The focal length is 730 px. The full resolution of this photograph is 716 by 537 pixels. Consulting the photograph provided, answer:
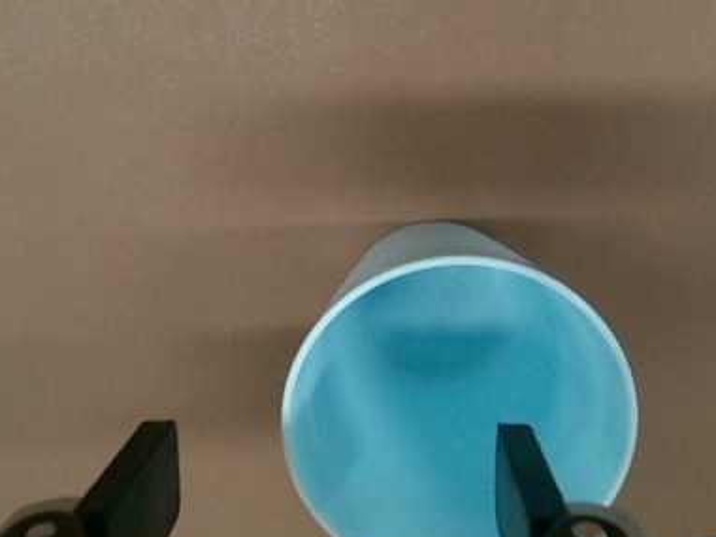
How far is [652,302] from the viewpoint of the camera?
0.236 metres

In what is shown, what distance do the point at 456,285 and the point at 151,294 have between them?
0.325 ft

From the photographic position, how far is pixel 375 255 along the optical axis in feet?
0.640

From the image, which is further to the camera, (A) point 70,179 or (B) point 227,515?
(B) point 227,515

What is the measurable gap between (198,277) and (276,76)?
0.069 m

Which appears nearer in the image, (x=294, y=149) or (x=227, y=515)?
(x=294, y=149)

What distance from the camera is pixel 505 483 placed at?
144mm

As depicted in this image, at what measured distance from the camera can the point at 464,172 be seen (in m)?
0.228

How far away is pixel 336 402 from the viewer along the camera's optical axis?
20.1cm

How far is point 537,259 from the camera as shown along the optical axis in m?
0.234

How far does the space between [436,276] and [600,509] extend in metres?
0.120

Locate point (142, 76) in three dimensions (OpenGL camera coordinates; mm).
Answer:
(-67, 59, -223)

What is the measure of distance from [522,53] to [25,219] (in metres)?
0.166

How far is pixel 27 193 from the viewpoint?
23.3 centimetres

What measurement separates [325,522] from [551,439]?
66 millimetres

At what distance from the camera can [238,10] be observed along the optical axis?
0.712 ft

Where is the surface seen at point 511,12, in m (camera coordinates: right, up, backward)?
(0.047, 0.078, -0.215)

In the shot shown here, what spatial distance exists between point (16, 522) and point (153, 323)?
125 millimetres

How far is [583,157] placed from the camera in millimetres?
225

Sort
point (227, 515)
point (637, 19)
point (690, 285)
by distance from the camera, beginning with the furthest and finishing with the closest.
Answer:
point (227, 515)
point (690, 285)
point (637, 19)

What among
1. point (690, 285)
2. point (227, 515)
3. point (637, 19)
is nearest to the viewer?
point (637, 19)

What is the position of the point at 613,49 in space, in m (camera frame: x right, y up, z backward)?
(0.078, 0.067, -0.217)

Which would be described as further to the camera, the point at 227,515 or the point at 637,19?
the point at 227,515
